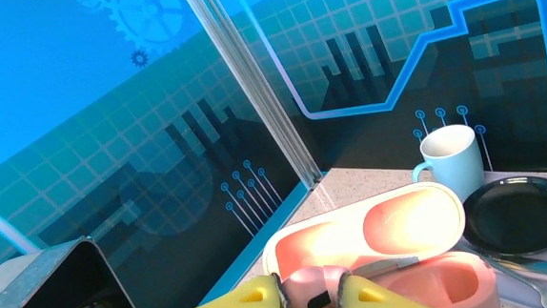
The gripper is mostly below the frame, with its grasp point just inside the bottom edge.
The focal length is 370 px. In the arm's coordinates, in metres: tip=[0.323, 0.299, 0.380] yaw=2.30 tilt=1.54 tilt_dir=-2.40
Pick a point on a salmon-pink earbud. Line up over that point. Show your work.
Salmon-pink earbud: at (312, 287)
Spot straight below the gripper: (311, 298)
Error right in the picture: about 0.004 m
Error up in the picture: about -0.003 m
Picture right, in the arm's axes = (cos(yaw), sin(yaw)) = (cos(2.30), sin(2.30)) = (-0.666, 0.746)
Picture up, in the arm's axes = (-sin(yaw), cos(yaw)) = (-0.746, -0.666)
Move = error right * picture right + error up * picture up = 0.004 * (-0.666, 0.746) + (-0.003) * (-0.746, -0.666) = (0.000, 0.005) m
Goal = tip + move = (0.323, 0.299) + (0.000, 0.005) = (0.323, 0.304) m
Distance to move = sqrt(0.000^2 + 0.005^2) = 0.005 m
Already lined up (within 0.02 m)? 0.005 < 0.02, so yes
